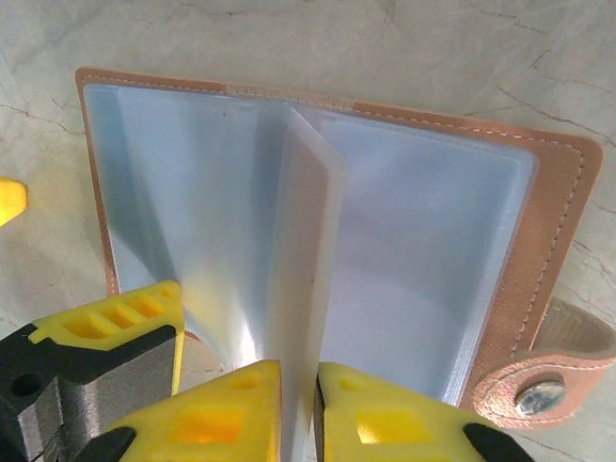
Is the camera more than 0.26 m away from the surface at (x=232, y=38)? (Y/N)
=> N
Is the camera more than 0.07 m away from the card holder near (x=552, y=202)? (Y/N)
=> Y
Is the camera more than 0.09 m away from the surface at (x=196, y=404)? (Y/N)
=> N
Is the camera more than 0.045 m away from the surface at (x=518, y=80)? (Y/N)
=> Y
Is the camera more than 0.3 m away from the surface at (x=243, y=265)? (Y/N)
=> N
